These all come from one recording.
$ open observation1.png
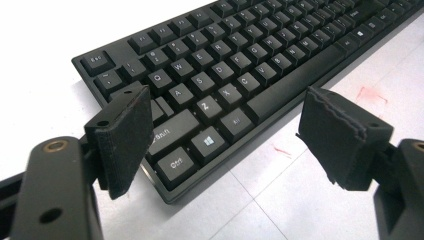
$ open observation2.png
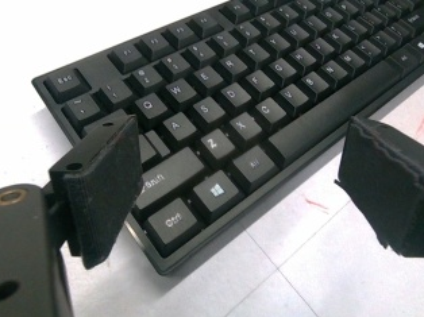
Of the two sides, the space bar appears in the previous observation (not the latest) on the right.
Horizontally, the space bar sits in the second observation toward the right.
